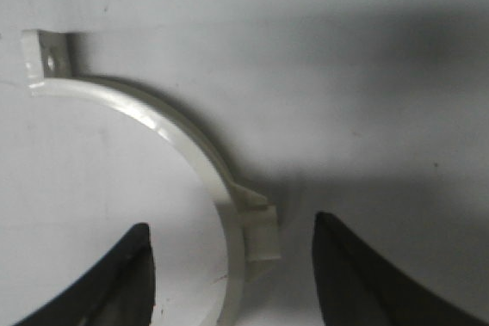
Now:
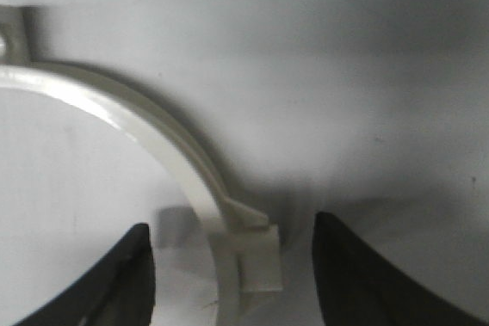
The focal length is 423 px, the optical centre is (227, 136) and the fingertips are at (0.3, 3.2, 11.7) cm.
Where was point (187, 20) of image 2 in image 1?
[198, 40]
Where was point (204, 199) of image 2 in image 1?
[217, 186]
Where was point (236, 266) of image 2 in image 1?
[242, 240]
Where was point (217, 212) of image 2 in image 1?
[227, 196]
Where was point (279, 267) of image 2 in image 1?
[277, 239]
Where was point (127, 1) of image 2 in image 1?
[150, 27]
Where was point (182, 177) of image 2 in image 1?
[199, 168]
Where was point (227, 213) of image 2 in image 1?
[234, 196]
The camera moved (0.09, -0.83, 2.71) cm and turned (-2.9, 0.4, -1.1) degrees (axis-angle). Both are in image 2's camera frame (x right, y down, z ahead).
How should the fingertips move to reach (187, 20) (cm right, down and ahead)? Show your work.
In image 1: (198, 40)
Lens distortion: small
Corrected for the turn = (198, 40) rotated by (2.9, -0.4, 1.1) degrees = (197, 17)
Disparity in x = 197 - 187 = 10 px
Pixels from centre = 197 - 227 = -30 px
Depth = (focal length * move right - pixels from centre * move ahead) / disparity = (423 * 0.09 - (-30) * 2.71) / 10 = (38.07 - (-81.3)) / 10 = 119.37 / 10 = 11.9 cm
Right of the camera = (x - centre x) * depth / focal length = (187 - 227) * 11.9 / 423 = -1.1 cm
Down from the camera = (y - centre y) * depth / focal length = (20 - 136) * 11.9 / 423 = -3.3 cm
From the fingertips = (right, down, depth) - fingertips = (-1.1, -3.3, 11.9) - (0.3, 3.2, 11.7) = (-1.4, -6.5, 0.2) cm
Between the fingers? no
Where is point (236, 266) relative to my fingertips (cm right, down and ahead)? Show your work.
In image 1: (242, 240)
Lens distortion: small
Corrected for the turn = (242, 240) rotated by (2.9, -0.4, 1.1) degrees = (237, 218)
Disparity in y = 218 - 266 = -48 px
Pixels from centre = 218 - 136 = 82 px
Depth = (focal length * move down - pixels from centre * move ahead) / disparity = (423 * (-0.83) - 82 * 2.71) / (-48) = (-351.09 - 222.22) / (-48) = -573.31 / (-48) = 11.9 cm
Right of the camera = (x - centre x) * depth / focal length = (236 - 227) * 11.9 / 423 = 0.3 cm
Down from the camera = (y - centre y) * depth / focal length = (266 - 136) * 11.9 / 423 = 3.7 cm
From the fingertips = (right, down, depth) - fingertips = (0.3, 3.7, 11.9) - (0.3, 3.2, 11.7) = (0.0, 0.5, 0.2) cm
Between the fingers? yes
